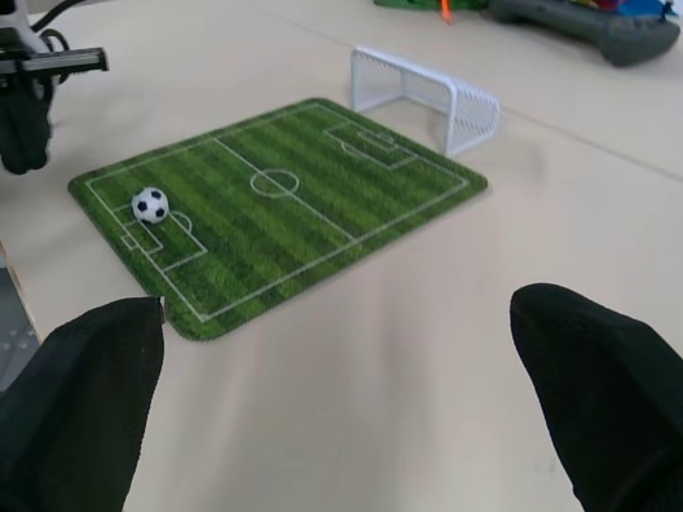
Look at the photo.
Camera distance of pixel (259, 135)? Its depth is about 41.9 cm.
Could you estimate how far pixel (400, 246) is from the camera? I'd estimate 31.0 cm.
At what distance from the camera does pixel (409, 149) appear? The depth is 39.9 cm.
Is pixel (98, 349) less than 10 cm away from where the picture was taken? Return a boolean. True
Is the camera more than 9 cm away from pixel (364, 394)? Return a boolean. True
